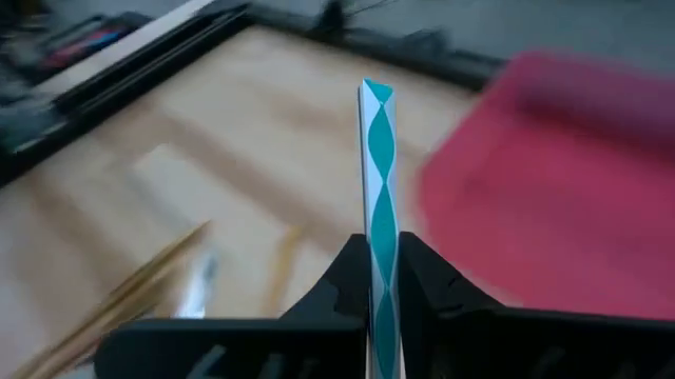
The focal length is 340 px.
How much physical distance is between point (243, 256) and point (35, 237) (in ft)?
0.707

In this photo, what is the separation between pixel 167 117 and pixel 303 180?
21.1 centimetres

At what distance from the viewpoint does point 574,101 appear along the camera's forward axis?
0.282 metres

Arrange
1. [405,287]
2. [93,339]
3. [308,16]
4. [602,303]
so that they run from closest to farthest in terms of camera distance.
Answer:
1. [405,287]
2. [602,303]
3. [93,339]
4. [308,16]

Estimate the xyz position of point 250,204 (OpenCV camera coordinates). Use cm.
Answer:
(-8.2, 1.2, 30.6)

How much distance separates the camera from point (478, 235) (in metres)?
0.256

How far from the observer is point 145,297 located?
0.869ft

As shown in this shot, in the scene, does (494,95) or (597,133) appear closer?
(494,95)

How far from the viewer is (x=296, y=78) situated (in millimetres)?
414

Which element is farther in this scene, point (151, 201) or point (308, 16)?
point (308, 16)

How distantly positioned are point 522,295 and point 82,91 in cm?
53.1

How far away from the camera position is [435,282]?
0.072m

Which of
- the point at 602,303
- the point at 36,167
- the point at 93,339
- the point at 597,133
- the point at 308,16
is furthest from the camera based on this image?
the point at 308,16

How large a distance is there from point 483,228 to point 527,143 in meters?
0.100

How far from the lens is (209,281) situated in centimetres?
26.6

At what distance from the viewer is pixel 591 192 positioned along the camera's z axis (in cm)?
26.4

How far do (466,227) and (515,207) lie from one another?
43 mm

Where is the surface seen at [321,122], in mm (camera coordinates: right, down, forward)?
(-22, -72, 359)

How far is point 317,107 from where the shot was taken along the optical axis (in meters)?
0.374

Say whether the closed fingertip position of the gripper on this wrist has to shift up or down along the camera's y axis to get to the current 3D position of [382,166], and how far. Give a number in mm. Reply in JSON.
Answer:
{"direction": "up", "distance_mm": 27}

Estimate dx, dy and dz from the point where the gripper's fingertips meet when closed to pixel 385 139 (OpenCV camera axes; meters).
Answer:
(0.005, -0.037, 0.015)

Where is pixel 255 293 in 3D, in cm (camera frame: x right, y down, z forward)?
(-6.4, 7.6, 25.4)

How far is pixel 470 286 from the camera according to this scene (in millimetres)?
71

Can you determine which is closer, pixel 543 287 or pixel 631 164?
pixel 543 287

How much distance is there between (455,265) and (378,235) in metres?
0.161

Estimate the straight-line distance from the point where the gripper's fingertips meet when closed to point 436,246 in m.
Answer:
0.160

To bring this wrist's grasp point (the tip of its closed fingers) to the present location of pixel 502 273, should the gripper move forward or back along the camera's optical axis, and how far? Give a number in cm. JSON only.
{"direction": "forward", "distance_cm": 12.7}
